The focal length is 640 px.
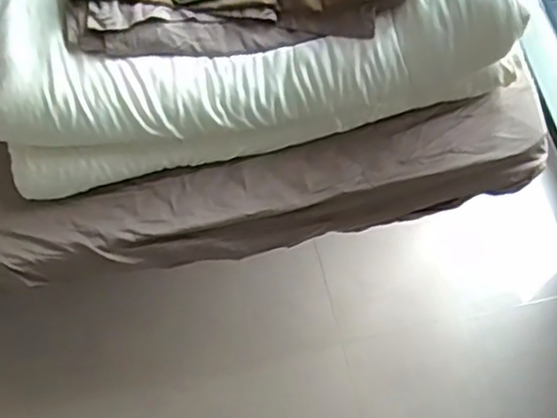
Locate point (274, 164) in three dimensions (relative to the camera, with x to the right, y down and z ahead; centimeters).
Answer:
(-0.7, -7.5, 118.3)

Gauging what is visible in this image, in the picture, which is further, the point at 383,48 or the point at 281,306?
the point at 281,306

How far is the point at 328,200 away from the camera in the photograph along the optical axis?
47.72 inches

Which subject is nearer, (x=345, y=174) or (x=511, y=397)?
(x=345, y=174)

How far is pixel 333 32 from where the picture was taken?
1105 mm

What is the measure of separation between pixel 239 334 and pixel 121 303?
13.73 inches

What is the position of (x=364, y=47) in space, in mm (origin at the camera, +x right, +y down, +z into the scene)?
(138, -254, 1087)

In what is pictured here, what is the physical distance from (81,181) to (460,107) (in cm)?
68.5

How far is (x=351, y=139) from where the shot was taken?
1.18m

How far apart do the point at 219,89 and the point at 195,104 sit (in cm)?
4.8

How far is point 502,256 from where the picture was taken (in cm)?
256.1

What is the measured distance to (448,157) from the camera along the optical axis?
1.18 m

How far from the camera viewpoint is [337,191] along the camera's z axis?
1161 mm

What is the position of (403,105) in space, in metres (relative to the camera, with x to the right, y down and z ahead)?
(0.213, -0.172, 1.138)

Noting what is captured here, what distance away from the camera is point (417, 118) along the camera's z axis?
119.4 centimetres

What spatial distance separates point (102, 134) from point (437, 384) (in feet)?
3.21

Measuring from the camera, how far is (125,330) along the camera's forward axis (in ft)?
5.82

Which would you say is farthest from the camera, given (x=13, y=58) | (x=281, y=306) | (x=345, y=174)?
(x=281, y=306)

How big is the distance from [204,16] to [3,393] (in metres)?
1.18

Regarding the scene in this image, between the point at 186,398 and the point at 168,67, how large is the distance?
0.97m

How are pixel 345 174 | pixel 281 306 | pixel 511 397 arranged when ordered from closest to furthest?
1. pixel 345 174
2. pixel 511 397
3. pixel 281 306

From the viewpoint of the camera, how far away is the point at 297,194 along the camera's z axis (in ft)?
3.81

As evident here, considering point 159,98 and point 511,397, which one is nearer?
point 159,98
